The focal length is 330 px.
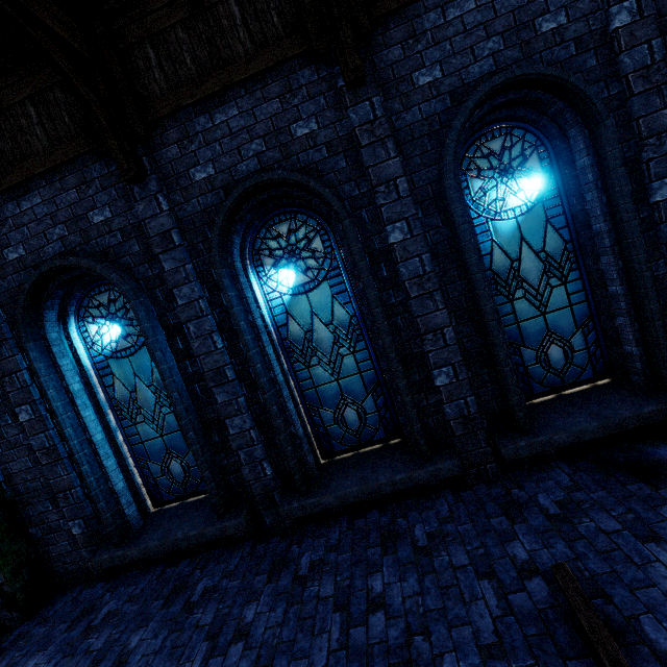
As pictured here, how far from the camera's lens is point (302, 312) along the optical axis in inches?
192

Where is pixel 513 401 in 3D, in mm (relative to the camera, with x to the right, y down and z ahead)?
(2230, 847, 4137)

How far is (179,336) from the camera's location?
4684 millimetres

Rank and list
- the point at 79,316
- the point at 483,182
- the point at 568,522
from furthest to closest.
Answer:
1. the point at 79,316
2. the point at 483,182
3. the point at 568,522

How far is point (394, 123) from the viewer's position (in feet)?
13.3

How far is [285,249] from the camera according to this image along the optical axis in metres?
4.77

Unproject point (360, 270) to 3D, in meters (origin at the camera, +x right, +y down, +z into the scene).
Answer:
(0.33, -0.77, 4.09)

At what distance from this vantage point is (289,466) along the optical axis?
4547 millimetres

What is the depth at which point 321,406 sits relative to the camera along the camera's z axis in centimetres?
505

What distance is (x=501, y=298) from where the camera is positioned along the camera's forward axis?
15.1ft

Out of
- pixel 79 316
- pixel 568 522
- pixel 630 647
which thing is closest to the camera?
pixel 630 647

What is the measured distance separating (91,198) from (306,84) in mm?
3230

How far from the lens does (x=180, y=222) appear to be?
175 inches

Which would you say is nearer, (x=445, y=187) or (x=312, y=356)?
(x=445, y=187)

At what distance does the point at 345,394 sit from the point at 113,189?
14.0ft

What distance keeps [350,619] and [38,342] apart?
17.5ft

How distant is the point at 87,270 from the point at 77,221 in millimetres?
678

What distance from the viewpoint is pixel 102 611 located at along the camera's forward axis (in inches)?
183

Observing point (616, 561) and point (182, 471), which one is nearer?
point (616, 561)

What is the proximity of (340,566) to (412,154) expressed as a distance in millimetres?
5046

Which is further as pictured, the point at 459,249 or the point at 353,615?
the point at 459,249

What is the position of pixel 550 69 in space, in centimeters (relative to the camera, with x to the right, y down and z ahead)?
(234, -284, 359)

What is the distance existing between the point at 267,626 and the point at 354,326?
142 inches
